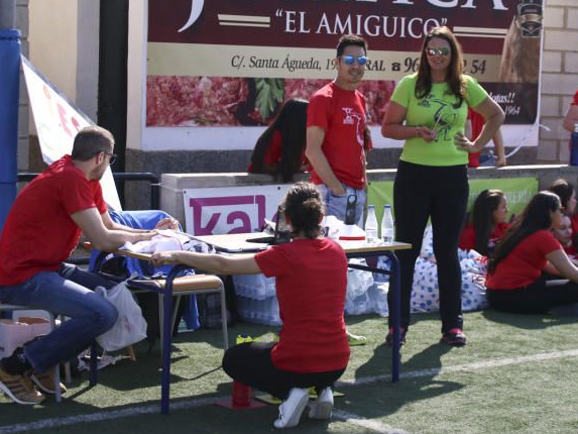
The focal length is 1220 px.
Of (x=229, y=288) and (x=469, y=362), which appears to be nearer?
(x=469, y=362)

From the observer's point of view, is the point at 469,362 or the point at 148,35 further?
the point at 148,35

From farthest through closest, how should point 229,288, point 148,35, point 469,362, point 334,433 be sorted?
1. point 148,35
2. point 229,288
3. point 469,362
4. point 334,433

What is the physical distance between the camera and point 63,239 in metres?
6.36

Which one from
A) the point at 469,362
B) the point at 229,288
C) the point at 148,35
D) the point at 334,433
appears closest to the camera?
the point at 334,433

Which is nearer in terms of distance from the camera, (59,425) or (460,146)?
(59,425)

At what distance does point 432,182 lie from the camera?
7673mm

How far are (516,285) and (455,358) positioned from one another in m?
1.66

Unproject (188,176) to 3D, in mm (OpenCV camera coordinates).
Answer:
(-745, -304, 9127)

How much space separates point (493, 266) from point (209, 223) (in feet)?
7.09

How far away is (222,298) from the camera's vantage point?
7.40 metres

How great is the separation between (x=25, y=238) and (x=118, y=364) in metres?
1.33

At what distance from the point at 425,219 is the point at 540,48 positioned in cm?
607

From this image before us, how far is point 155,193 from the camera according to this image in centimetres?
907

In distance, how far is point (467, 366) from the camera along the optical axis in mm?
7303

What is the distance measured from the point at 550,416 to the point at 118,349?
243 cm

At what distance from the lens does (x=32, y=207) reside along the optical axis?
6280 mm

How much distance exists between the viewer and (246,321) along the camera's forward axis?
884 centimetres

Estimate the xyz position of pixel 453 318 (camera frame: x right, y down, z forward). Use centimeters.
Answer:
(107, 66, 792)

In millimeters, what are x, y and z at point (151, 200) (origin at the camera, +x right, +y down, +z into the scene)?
(-1002, -123, 9039)

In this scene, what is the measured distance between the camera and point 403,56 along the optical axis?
12403 mm

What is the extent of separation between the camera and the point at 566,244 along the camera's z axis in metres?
9.85

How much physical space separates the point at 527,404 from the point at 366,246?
49.3 inches
